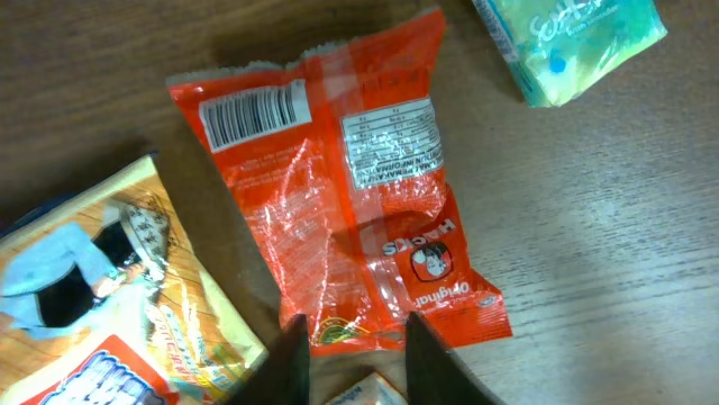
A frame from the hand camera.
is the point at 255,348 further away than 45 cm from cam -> No.
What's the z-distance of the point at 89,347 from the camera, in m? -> That's 0.155 m.
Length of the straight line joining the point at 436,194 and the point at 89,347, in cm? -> Around 16.1 cm.
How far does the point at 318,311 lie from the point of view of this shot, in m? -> Roughly 0.159 m.
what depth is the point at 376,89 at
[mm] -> 132 mm from the camera.
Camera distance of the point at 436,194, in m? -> 0.147 m or so.
